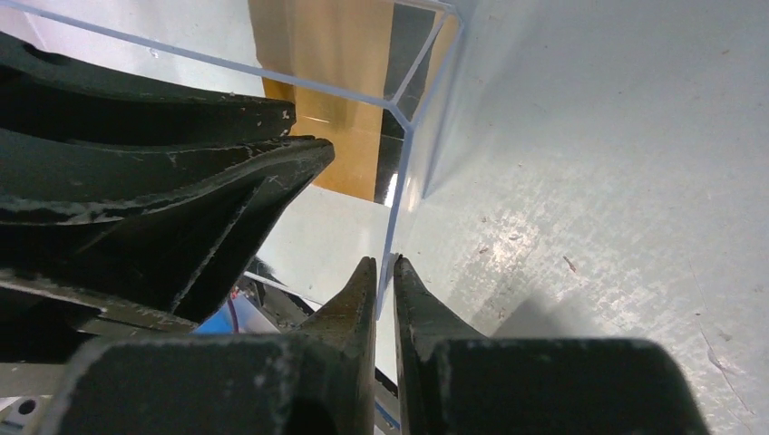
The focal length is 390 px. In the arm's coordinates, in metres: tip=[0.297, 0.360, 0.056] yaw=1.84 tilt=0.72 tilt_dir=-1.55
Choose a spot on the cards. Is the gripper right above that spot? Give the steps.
Cards: at (336, 54)
Going straight down, the gripper lands at: (447, 210)
Offset right in the picture ≈ -0.035 m
Offset up in the picture ≈ 0.067 m
Picture right, in the arm's axes = (cos(yaw), sin(yaw)) = (cos(1.84), sin(1.84)) = (-0.266, 0.964)
Picture up, in the arm's axes = (-sin(yaw), cos(yaw)) = (-0.964, -0.266)
Move = offset right * picture right + offset up * picture up = -0.035 * (-0.266, 0.964) + 0.067 * (-0.964, -0.266) = (-0.055, -0.052) m
New position = tip + move = (0.297, 0.360) + (-0.055, -0.052) = (0.242, 0.308) m
Distance to move = sqrt((-0.055)^2 + (-0.052)^2) = 0.076 m
Lined up (within 0.02 m)? 0.076 >= 0.02, so no
